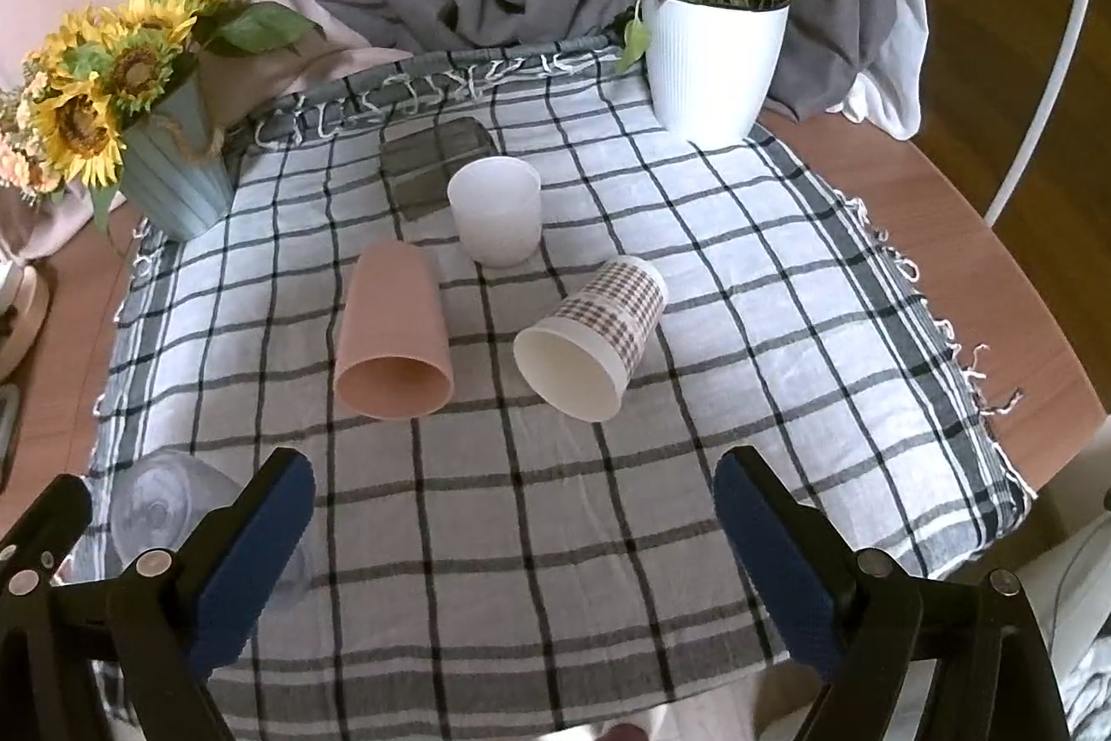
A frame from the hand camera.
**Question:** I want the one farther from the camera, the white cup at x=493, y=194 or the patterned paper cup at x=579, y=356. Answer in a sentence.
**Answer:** Of the white cup at x=493, y=194 and the patterned paper cup at x=579, y=356, the more distant from the viewpoint is the white cup.

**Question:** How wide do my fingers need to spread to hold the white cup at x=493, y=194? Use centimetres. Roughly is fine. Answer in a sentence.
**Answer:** In reality, the white cup at x=493, y=194 is 6 cm wide.

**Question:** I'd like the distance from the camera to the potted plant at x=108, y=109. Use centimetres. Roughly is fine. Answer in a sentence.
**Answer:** The camera sees the potted plant at x=108, y=109 at a depth of 28 cm.

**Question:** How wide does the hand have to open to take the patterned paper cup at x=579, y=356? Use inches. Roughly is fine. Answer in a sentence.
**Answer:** The estimated width of the patterned paper cup at x=579, y=356 is 2 in.

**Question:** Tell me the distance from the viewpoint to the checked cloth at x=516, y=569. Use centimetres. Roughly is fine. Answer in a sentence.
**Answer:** From where the picture was taken, the checked cloth at x=516, y=569 is about 27 cm away.

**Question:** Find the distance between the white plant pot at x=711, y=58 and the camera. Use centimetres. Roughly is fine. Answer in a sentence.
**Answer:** The distance from the camera to the white plant pot at x=711, y=58 is 40 cm.

